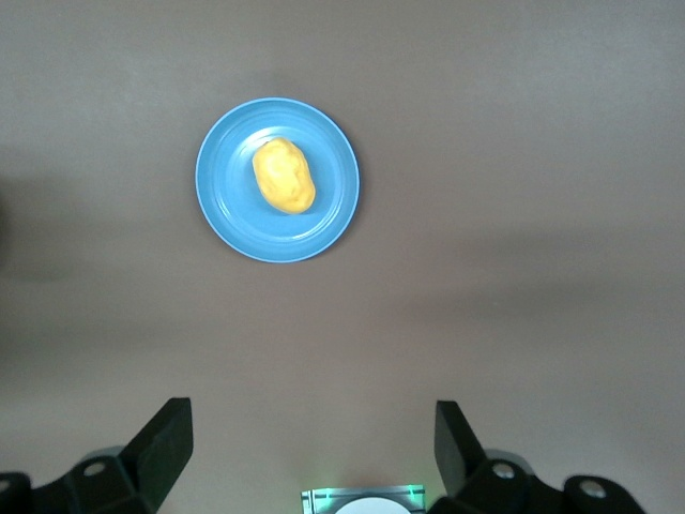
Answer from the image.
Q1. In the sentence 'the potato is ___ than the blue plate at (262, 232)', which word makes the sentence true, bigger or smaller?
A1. smaller

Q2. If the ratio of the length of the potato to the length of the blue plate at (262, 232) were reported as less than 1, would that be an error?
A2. no

